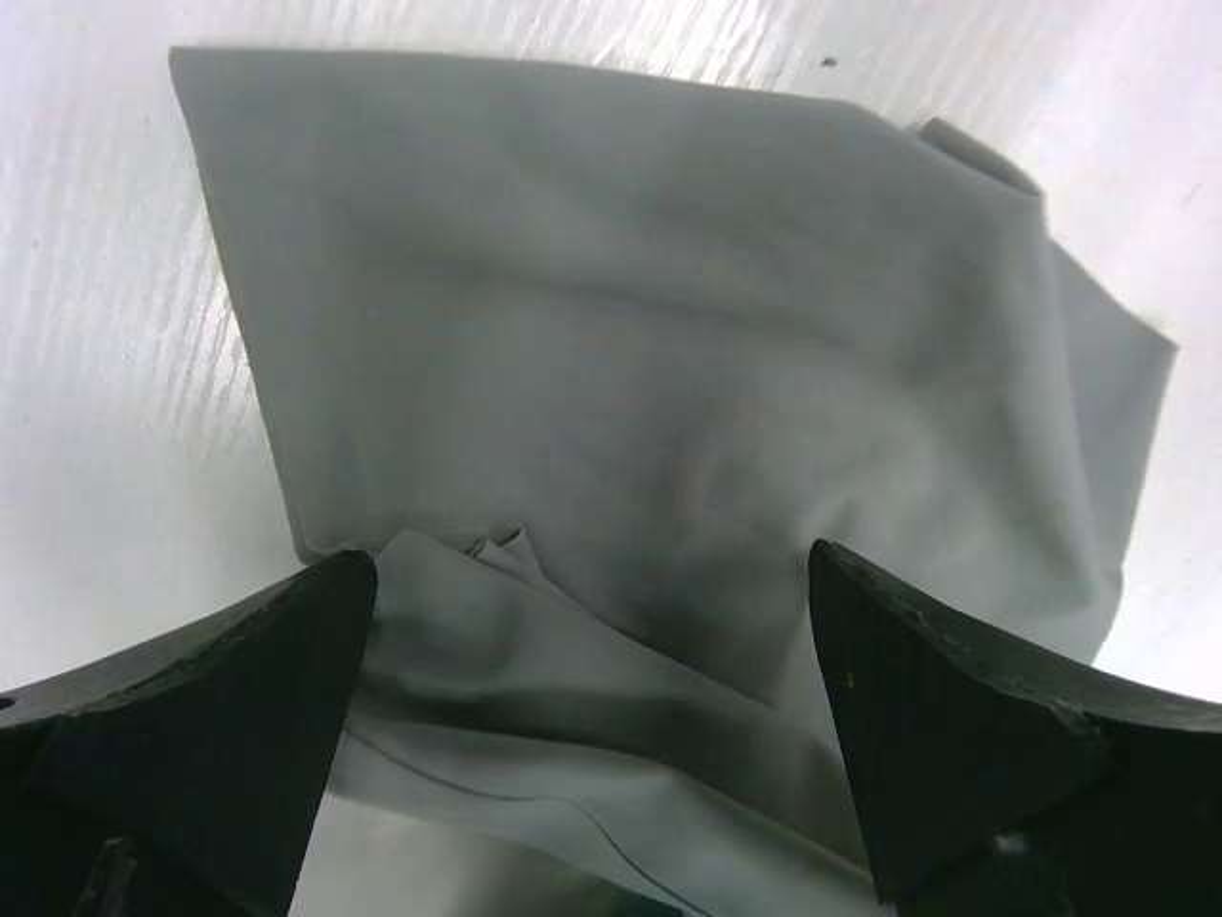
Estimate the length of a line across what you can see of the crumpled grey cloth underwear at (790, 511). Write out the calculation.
Actual size ≈ 19.2 cm
Edge pixels: (272, 441), (1121, 557)
Size in the image = √((1121 - 272)² + (557 - 441)²) = 857 px
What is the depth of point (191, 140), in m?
0.126
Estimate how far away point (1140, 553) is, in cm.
18.0
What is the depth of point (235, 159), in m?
0.127
